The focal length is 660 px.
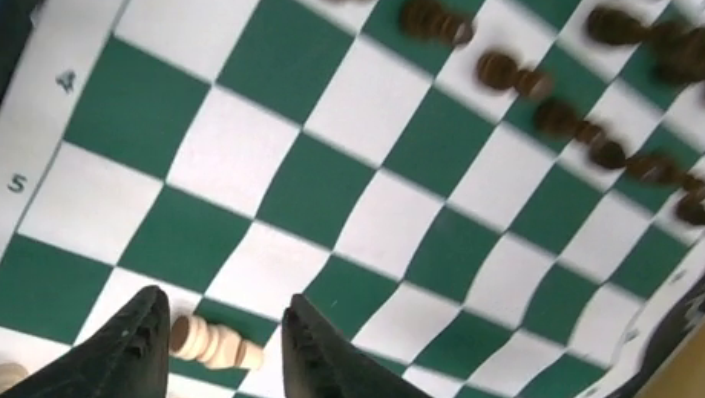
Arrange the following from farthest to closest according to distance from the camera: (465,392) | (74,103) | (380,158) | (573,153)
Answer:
(465,392)
(573,153)
(380,158)
(74,103)

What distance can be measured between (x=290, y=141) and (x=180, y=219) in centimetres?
4.8

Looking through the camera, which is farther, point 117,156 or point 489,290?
point 489,290

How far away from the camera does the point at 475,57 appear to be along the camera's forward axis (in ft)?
0.836

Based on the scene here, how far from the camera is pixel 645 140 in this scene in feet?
1.021

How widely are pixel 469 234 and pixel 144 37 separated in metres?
0.159

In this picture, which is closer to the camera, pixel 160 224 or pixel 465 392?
pixel 160 224

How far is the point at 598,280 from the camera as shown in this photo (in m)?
0.338

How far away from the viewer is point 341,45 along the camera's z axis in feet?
0.752

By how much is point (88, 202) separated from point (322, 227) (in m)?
0.089

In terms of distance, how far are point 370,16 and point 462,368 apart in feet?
0.578

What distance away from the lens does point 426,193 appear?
0.271 m

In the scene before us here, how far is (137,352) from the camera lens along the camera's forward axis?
10.3cm

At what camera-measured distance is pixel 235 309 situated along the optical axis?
255mm

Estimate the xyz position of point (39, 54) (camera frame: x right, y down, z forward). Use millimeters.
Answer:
(-93, -44, 186)

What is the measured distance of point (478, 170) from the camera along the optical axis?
0.913ft

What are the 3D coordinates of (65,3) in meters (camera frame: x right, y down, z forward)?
(-0.084, -0.058, 0.185)

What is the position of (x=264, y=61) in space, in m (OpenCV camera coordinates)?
(-0.030, -0.045, 0.219)

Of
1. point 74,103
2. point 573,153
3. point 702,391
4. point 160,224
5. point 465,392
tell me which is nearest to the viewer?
point 74,103

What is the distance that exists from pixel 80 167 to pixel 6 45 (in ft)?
0.145

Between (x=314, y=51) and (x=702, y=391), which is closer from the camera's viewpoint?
(x=314, y=51)

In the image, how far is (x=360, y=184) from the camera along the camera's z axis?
25.6cm
